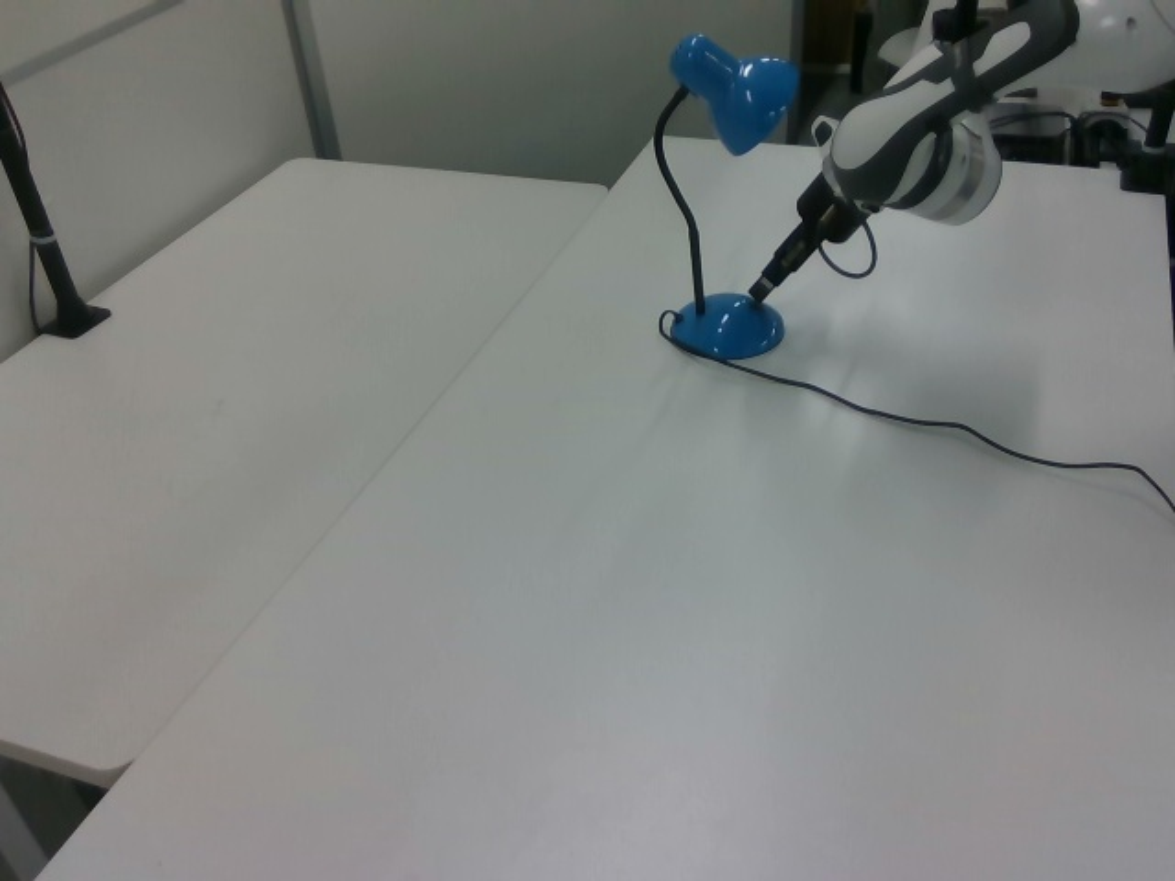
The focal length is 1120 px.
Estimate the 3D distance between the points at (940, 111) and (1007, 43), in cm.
7.6
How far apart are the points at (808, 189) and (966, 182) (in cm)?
21.0
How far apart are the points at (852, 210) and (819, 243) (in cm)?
7.7
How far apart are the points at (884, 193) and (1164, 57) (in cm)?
25.7
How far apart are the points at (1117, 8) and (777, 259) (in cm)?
43.9
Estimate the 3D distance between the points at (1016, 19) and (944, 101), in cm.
8.6
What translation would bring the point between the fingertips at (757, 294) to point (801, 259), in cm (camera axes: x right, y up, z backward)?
4.1, 3.2, 6.9
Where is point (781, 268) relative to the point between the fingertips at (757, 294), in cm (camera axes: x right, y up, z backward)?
1.3, 1.7, 9.3
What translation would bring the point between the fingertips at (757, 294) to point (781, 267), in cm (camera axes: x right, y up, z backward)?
1.2, 1.9, 9.7
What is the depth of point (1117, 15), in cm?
91.8
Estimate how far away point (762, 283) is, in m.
1.34
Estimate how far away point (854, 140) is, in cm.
106.2
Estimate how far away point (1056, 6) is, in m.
0.94
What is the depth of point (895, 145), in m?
1.04
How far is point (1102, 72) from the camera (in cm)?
94.5
